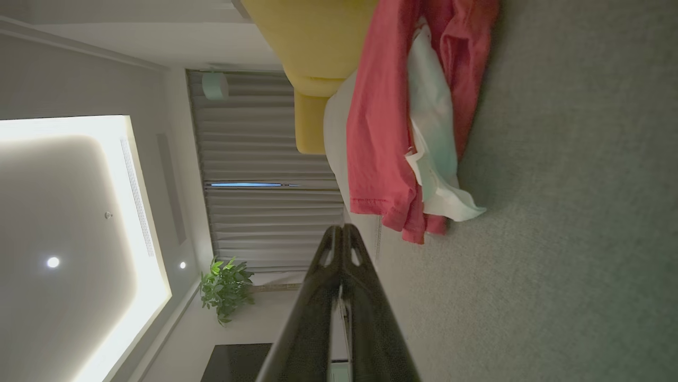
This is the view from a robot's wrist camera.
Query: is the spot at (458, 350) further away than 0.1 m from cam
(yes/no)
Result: yes
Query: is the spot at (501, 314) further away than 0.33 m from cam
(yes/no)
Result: no
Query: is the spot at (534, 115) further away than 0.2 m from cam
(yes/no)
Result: no
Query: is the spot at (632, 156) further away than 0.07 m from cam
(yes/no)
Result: yes
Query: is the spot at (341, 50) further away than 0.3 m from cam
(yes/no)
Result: yes
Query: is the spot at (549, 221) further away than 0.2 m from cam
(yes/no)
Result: no
